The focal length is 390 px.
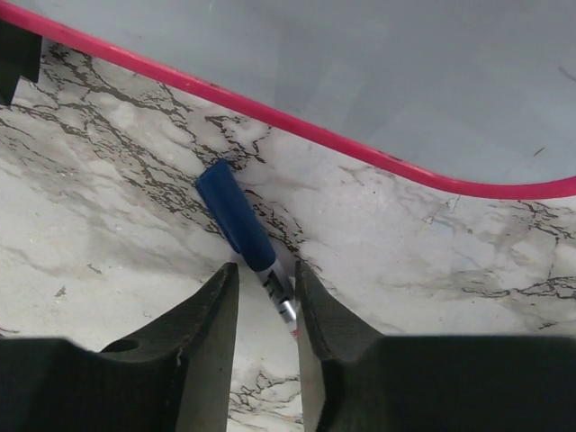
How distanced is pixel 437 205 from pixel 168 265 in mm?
102

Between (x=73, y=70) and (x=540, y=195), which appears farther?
(x=73, y=70)

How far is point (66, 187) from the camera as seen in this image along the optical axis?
13.2cm

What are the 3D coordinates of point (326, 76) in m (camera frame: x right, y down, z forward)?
(0.007, -0.024, 0.068)

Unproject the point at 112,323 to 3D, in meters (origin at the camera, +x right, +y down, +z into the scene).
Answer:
(-0.074, 0.045, 0.161)

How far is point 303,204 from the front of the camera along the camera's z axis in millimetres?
138

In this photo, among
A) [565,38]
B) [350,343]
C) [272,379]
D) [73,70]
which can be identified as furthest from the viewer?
[272,379]

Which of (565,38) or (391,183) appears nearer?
(565,38)

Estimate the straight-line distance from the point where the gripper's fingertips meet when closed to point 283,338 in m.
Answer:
0.04

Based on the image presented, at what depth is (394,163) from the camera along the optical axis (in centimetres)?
8.8

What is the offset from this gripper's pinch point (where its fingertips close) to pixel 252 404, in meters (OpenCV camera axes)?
(-0.009, 0.072, 0.040)

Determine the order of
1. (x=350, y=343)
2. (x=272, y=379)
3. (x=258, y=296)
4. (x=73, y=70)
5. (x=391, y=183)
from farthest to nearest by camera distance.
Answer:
(x=272, y=379), (x=258, y=296), (x=391, y=183), (x=73, y=70), (x=350, y=343)

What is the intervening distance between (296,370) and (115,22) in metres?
0.16

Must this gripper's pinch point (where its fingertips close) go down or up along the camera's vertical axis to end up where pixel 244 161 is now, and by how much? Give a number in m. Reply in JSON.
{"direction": "up", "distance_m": 0.039}

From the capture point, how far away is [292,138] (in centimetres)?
12.7

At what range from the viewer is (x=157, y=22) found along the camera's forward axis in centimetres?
6.7

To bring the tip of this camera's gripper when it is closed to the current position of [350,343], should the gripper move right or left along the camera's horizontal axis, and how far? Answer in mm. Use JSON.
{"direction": "right", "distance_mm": 20}

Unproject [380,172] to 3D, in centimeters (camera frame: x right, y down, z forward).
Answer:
(3.2, -1.5, 13.4)

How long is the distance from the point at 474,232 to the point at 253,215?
0.274ft

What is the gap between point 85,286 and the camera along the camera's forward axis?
15.2 centimetres

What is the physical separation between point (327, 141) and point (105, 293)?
115 millimetres

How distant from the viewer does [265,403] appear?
18.9 cm

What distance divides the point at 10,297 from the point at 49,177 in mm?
59

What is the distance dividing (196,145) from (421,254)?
9.3 cm

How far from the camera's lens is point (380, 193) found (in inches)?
5.41

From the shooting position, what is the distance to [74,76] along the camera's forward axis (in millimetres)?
115

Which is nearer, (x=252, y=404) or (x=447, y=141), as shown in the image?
(x=447, y=141)
